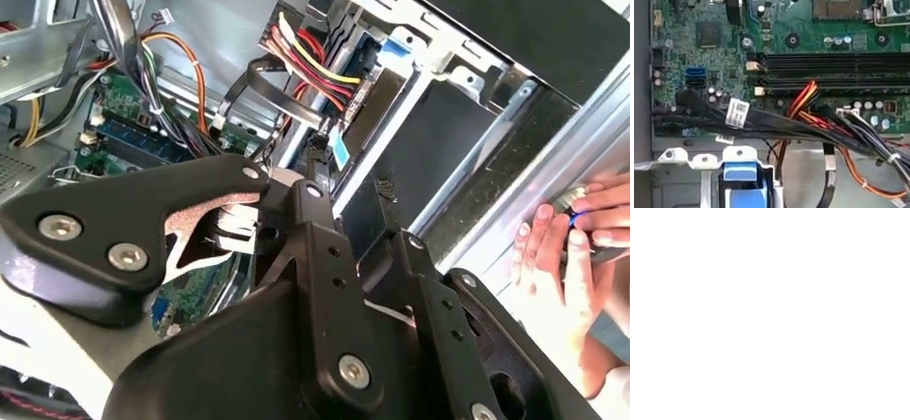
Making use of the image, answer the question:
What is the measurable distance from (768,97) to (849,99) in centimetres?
6.8

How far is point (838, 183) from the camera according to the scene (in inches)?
14.46

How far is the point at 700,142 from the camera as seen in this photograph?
14.01 inches

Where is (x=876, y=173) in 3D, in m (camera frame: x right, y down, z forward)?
(0.092, 0.061, 0.368)

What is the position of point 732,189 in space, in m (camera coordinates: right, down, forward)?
(-0.020, 0.043, 0.205)

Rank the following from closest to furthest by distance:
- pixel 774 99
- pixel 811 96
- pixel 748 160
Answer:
pixel 748 160 < pixel 811 96 < pixel 774 99

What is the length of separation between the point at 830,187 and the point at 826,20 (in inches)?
5.68

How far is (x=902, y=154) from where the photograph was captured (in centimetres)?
29.7

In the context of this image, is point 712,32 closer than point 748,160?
No

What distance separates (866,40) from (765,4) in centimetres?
9.0

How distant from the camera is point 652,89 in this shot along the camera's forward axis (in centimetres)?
34.4

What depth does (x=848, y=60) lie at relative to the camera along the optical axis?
1.165ft

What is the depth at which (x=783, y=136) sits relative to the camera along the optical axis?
28.8cm

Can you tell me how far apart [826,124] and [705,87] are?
109 millimetres

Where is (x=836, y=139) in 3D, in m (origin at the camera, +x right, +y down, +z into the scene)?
(0.045, 0.025, 0.291)

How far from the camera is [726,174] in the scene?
0.661 ft

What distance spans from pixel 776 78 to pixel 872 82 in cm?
7.9

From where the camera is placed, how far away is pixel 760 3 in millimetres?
361

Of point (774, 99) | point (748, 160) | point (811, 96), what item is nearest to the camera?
point (748, 160)

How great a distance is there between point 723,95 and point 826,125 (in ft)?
0.314

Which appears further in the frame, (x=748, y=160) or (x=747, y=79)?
(x=747, y=79)

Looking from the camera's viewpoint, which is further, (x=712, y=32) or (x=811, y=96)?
(x=712, y=32)

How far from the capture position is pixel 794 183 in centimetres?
36.3
